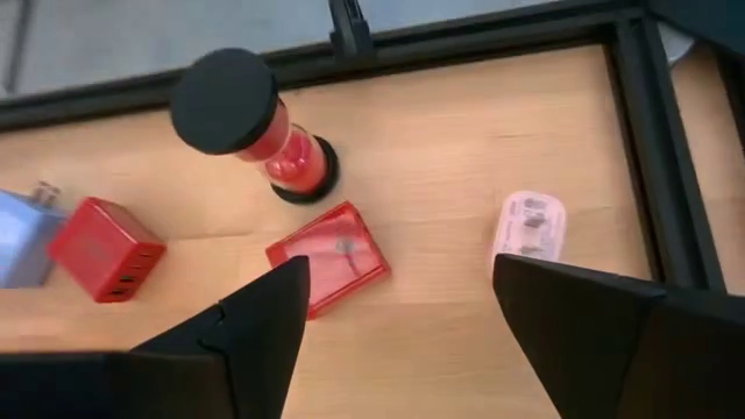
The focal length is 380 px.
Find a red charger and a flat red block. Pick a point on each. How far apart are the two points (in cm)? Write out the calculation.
Red charger: at (107, 249), depth ≈ 23.4 cm
Flat red block: at (328, 258), depth ≈ 20.4 cm
Offset in the image plane ≈ 14.1 cm
Depth offset = 23.4 - 20.4 = 3.0 cm
Distance = sqrt(offset in the image plane^2 + depth offset^2) = sqrt(14.1^2 + 3.0^2) = 14.4 cm
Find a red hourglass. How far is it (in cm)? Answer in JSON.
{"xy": [253, 128], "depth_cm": 14.5}
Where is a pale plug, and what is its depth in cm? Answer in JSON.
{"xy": [530, 228], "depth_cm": 17.4}
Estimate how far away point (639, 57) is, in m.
0.201
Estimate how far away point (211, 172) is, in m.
0.261
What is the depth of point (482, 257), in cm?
21.1
